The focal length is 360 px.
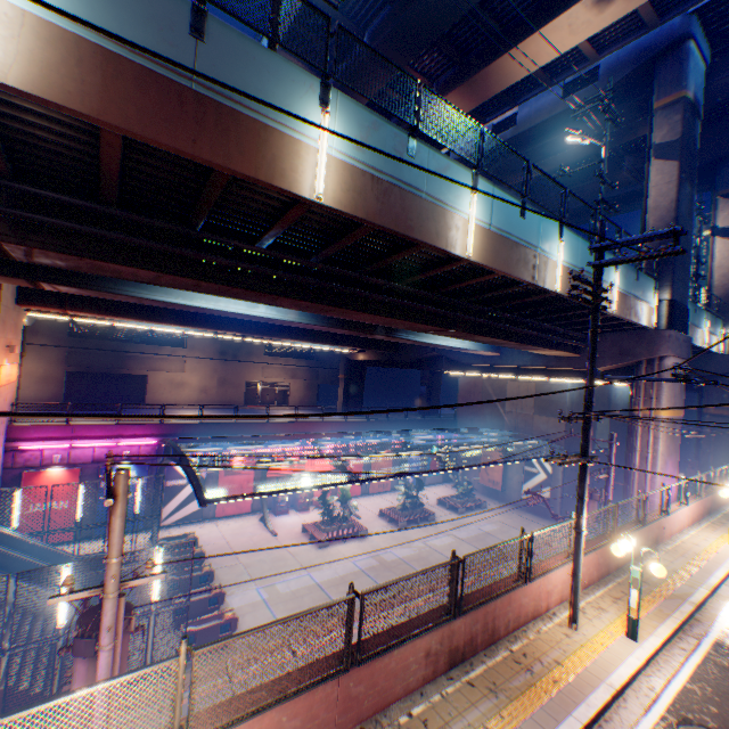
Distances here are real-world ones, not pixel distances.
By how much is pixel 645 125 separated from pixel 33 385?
56.6 metres

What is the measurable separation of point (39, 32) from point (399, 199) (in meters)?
6.78

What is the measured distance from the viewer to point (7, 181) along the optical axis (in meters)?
7.25

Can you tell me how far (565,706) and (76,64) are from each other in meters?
13.4

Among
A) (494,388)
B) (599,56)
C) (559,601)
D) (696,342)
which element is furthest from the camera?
(494,388)

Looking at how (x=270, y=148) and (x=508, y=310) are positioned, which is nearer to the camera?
(x=270, y=148)

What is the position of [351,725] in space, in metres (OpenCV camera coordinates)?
(-0.21, 5.81, 5.88)

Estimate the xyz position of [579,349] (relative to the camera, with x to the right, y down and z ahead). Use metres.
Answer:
(12.96, -0.93, 22.00)

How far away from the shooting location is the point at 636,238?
27.1ft

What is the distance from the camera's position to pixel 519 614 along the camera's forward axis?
865 centimetres

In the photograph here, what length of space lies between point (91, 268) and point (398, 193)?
798 centimetres

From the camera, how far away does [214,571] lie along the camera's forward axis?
18562 millimetres

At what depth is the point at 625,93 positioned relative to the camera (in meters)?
22.2

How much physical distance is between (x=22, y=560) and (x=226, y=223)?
17649 mm

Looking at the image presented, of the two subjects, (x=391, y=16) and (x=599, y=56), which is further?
(x=599, y=56)

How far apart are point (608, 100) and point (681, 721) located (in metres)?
22.1

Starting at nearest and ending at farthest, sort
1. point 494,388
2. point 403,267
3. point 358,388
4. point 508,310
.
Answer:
point 403,267 → point 508,310 → point 494,388 → point 358,388

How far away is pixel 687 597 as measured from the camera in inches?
419

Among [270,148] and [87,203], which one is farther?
[87,203]

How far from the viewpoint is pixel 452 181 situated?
485 cm

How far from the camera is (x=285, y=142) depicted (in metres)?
7.35

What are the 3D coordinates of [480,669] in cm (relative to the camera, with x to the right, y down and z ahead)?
(233, 615, 736)

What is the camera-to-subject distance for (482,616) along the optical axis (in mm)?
7801
